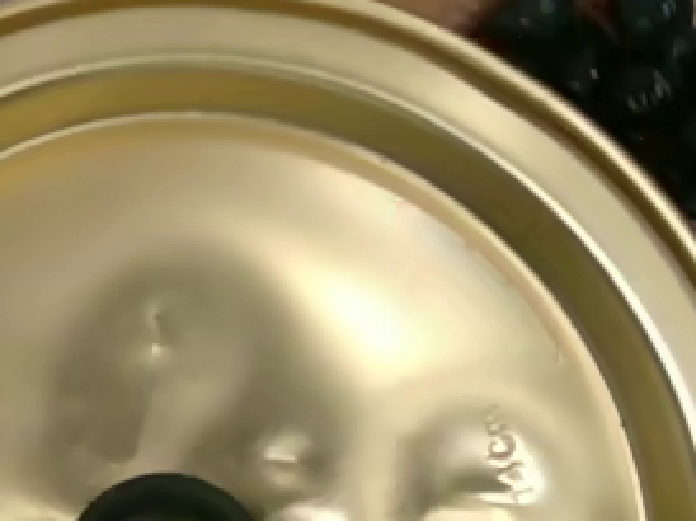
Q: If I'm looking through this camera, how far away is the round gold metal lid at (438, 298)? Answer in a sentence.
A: Relative to the camera, the round gold metal lid at (438, 298) sits at a depth of 142 millimetres.
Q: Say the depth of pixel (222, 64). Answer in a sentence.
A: Along the camera's viewing axis, pixel (222, 64) is 139 millimetres out.
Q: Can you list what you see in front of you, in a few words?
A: Round gold metal lid, black rounded part, dark shiny objects
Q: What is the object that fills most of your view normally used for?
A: It looks like a lid, which is normally used to cover a pot or container.
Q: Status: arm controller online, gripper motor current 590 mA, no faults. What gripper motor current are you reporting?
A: My gripper motor current is 590 mA.
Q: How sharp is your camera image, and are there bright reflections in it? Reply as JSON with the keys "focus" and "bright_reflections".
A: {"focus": "somewhat blurry", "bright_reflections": true}
